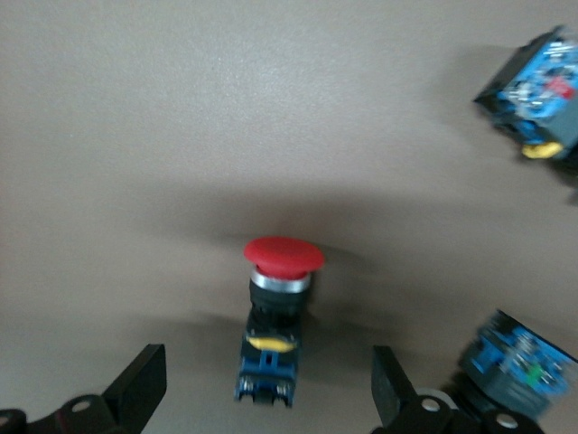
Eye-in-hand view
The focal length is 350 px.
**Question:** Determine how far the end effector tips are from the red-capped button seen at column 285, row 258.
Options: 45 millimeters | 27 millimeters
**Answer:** 45 millimeters

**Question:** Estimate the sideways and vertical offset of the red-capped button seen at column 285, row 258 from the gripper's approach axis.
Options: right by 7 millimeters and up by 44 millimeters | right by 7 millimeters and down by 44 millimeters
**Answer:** right by 7 millimeters and up by 44 millimeters

